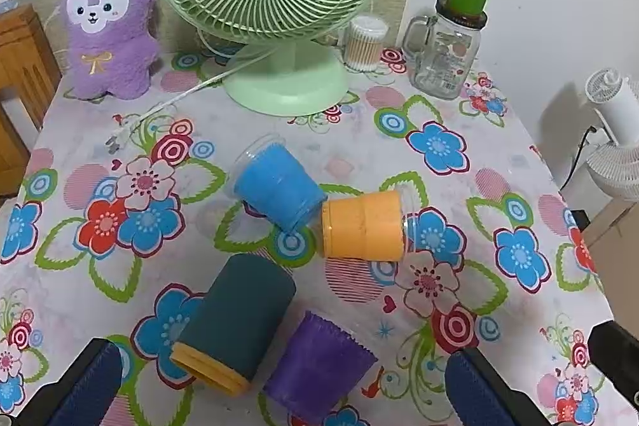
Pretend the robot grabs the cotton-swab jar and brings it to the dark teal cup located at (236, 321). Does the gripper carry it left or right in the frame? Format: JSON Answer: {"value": "left"}
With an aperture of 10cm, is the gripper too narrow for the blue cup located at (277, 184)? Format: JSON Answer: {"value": false}
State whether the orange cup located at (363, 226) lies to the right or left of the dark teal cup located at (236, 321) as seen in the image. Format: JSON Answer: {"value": "right"}
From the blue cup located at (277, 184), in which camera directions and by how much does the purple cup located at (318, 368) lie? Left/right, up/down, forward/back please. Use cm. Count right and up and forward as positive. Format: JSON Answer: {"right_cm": 3.0, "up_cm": -14.2, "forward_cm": -9.1}
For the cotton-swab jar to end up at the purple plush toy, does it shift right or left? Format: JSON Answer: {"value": "left"}
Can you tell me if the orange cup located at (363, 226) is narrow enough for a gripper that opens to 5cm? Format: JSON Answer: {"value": false}
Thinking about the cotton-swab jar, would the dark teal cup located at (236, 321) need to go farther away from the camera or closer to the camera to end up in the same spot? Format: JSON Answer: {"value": "farther"}
